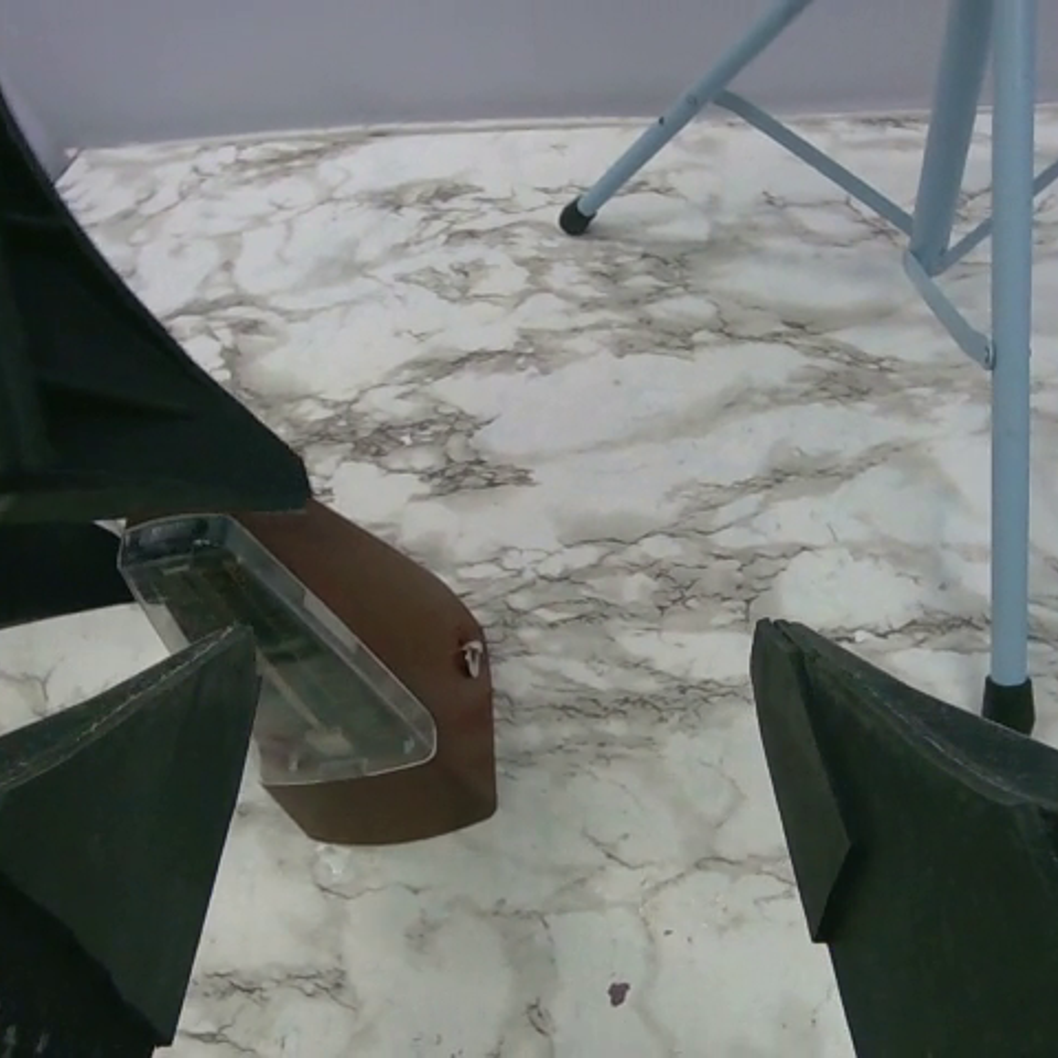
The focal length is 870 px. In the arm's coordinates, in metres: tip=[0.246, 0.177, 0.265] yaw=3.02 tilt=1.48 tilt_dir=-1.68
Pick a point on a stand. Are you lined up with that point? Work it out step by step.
Stand: at (1003, 353)
Spot straight below the gripper: (669, 930)
Offset right in the picture ≈ 0.153 m
Offset up in the picture ≈ 0.168 m
Picture right, in the arm's axes = (cos(yaw), sin(yaw)) = (cos(3.02), sin(3.02)) = (-0.993, 0.121)
Picture up, in the arm's axes = (-sin(yaw), cos(yaw)) = (-0.121, -0.993)
Move = offset right × picture right + offset up × picture up = 0.153 × (-0.993, 0.121) + 0.168 × (-0.121, -0.993) = (-0.172, -0.148) m
New position = tip + move = (0.246, 0.177) + (-0.172, -0.148) = (0.074, 0.029) m
Length of the move = √((-0.172)² + (-0.148)²) = 0.227 m
Lined up (within 0.02 m)? 0.227 ≥ 0.02, so no
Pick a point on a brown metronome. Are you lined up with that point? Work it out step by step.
Brown metronome: at (371, 732)
Spot straight below the gripper: (669, 930)
Offset right in the picture ≈ -0.097 m
Offset up in the picture ≈ 0.057 m
Picture right, in the arm's axes = (cos(yaw), sin(yaw)) = (cos(3.02), sin(3.02)) = (-0.993, 0.121)
Picture up, in the arm's axes = (-sin(yaw), cos(yaw)) = (-0.121, -0.993)
Move = offset right × picture right + offset up × picture up = -0.097 × (-0.993, 0.121) + 0.057 × (-0.121, -0.993) = (0.089, -0.068) m
New position = tip + move = (0.246, 0.177) + (0.089, -0.068) = (0.335, 0.109) m
Length of the move = √(0.089² + (-0.068)²) = 0.112 m
Lined up (within 0.02 m)? 0.112 ≥ 0.02, so no
